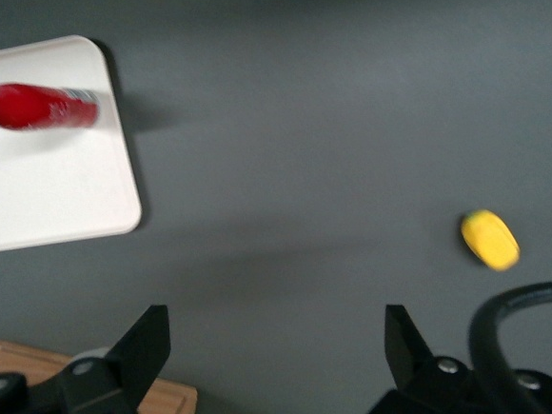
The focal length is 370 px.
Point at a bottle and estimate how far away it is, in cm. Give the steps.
Position in the image: (17, 107)
Opposite edges: (42, 87), (42, 128)
Apparent size = 128 - 87 = 41 px
Real size ≈ 4.5 cm
Distance = focal length * real size / apparent size = 370 * 4.5 / 41 = 40.6 cm
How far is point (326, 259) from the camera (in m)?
0.511
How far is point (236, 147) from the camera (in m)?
0.491
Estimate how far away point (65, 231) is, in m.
0.524
